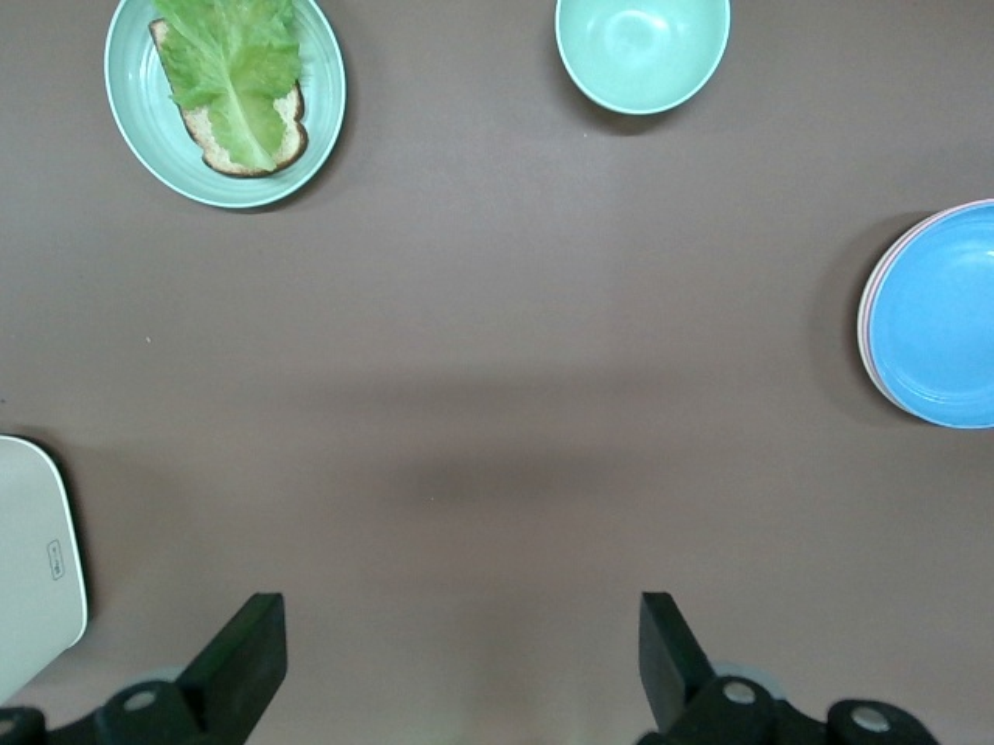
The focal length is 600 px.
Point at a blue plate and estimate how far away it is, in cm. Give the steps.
Pixel: (929, 329)
Opposite edges: (930, 225), (930, 419)
Apparent span = 419 - 225 = 194 px
True span ≈ 17.4 cm
Depth = focal length * true span / apparent span = 600 * 17.4 / 194 = 53.8 cm
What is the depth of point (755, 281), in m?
0.547
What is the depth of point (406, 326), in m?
0.557
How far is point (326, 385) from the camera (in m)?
0.570
